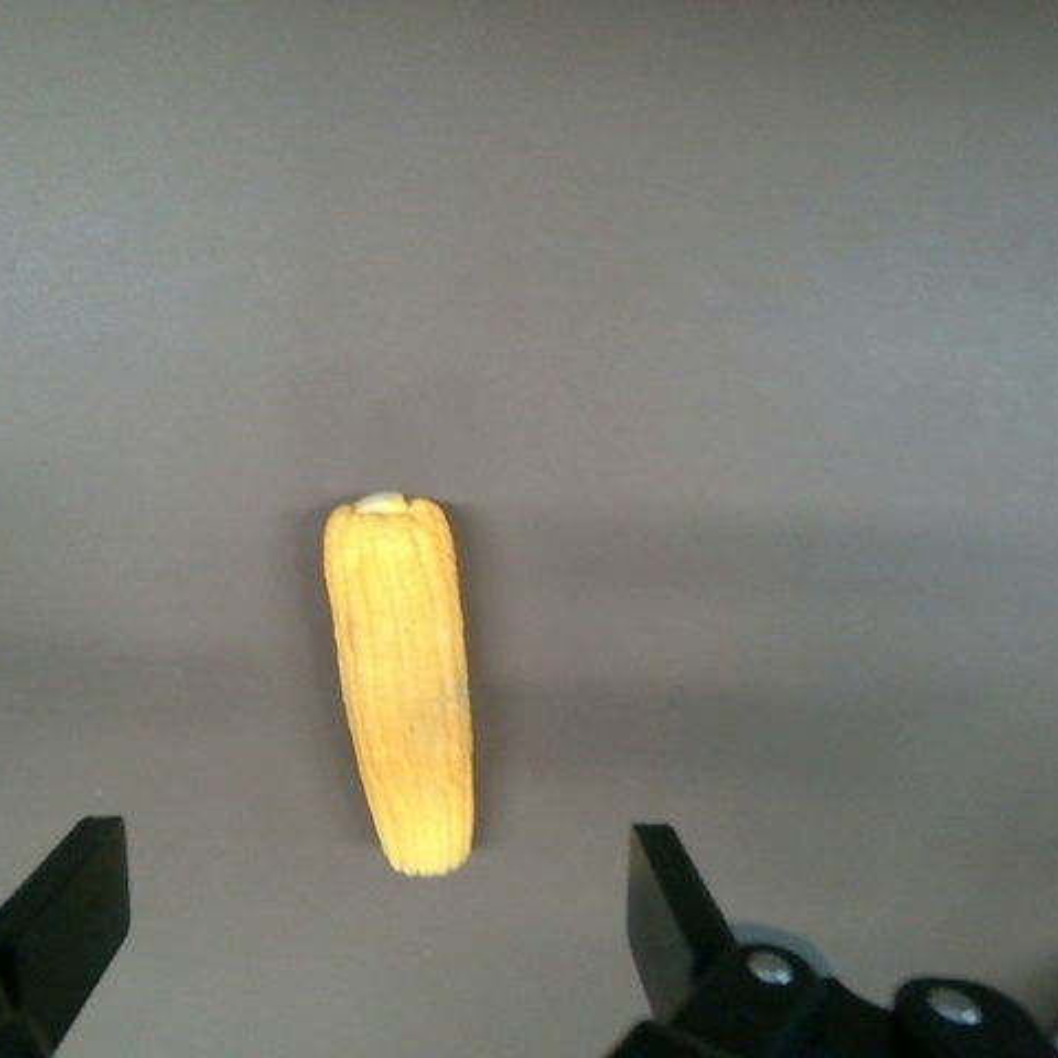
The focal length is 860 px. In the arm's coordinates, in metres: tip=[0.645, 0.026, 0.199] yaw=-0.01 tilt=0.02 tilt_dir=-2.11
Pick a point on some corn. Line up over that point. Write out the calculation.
Corn: pixel (400, 682)
Where the gripper would land: (413, 637)
Gap right in the image ≈ -0.006 m
Gap up in the image ≈ -0.018 m
Image right, in the arm's axes = (cos(yaw), sin(yaw)) = (cos(-0.01), sin(-0.01)) = (1.000, -0.010)
Image up, in the arm's axes = (-sin(yaw), cos(yaw)) = (0.010, 1.000)
Move = gap right · image right + gap up · image up = -0.006 · (1.000, -0.010) + (-0.018) · (0.010, 1.000) = (-0.006, -0.018) m
New position = tip + move = (0.645, 0.026) + (-0.006, -0.018) = (0.639, 0.008) m
Length of the move = √((-0.006)² + (-0.018)²) = 0.019 m
Already lined up (within 0.02 m)? 0.019 < 0.02, so yes
